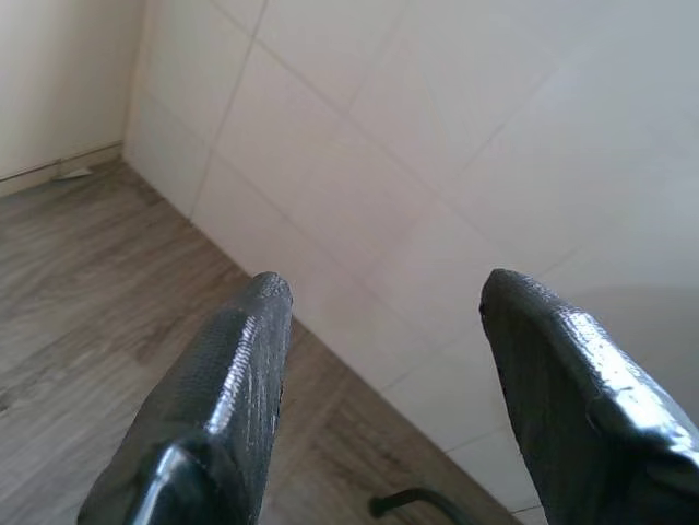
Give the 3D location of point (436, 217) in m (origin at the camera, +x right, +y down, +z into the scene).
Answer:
(0.138, -0.064, 0.704)

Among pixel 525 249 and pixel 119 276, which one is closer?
pixel 525 249

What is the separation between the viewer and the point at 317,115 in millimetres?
725

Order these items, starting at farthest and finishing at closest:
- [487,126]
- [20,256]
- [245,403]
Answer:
[20,256] > [487,126] > [245,403]

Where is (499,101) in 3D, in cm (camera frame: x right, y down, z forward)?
(19.6, -20.3, 57.5)

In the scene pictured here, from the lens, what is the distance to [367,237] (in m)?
0.80

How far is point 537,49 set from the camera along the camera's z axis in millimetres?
527

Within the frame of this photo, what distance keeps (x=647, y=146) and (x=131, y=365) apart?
836mm

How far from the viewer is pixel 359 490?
83.9cm

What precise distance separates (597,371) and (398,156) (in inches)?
25.58

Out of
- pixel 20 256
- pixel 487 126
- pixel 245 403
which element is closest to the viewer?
pixel 245 403

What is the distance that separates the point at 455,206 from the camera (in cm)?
67.6

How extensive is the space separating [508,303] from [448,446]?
0.97 meters

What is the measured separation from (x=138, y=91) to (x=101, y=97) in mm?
72

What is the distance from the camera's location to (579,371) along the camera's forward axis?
0.06 meters

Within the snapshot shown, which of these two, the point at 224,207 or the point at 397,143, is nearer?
the point at 397,143

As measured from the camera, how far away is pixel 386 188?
72.6 centimetres

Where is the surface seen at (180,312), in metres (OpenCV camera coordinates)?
(-0.331, 0.108, 0.871)

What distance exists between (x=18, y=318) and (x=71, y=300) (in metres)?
0.08

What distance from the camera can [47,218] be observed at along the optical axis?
861mm

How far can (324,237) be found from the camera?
845mm

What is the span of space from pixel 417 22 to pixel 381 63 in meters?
0.07

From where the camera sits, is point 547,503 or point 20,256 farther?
point 20,256
